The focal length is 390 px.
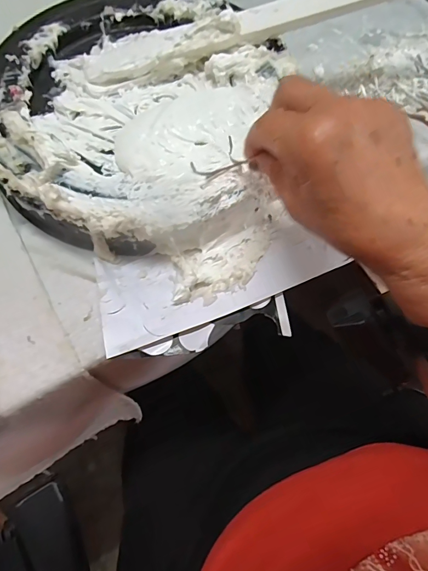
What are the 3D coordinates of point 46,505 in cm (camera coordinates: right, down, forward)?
(-10.3, 13.5, 23.9)

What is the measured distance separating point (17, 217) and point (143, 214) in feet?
0.391

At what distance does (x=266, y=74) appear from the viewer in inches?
13.35

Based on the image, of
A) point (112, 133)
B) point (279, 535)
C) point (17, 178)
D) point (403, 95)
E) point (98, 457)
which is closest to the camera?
point (279, 535)

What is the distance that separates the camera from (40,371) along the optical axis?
28.3 centimetres

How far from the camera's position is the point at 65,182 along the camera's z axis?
0.294 m

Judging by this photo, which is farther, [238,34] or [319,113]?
[238,34]

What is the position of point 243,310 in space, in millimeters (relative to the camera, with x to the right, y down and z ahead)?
(23, 20, 303)

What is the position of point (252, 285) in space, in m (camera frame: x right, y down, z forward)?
(0.031, 0.000, 0.311)

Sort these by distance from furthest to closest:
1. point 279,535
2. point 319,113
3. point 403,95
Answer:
point 403,95 → point 279,535 → point 319,113

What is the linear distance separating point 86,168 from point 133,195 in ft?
0.157

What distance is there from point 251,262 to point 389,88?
0.256m

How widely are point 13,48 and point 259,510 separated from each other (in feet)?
1.435

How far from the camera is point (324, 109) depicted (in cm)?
20.6

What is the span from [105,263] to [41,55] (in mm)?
207

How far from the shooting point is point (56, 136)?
32.6 centimetres

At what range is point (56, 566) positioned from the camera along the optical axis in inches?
9.20

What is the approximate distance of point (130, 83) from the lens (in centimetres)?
35.0

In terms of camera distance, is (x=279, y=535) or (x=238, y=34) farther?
(x=238, y=34)

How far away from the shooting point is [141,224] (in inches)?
11.01

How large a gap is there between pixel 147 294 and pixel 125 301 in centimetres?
1.8

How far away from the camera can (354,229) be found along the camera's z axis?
20.8 centimetres

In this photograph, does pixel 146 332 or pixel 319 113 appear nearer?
pixel 319 113
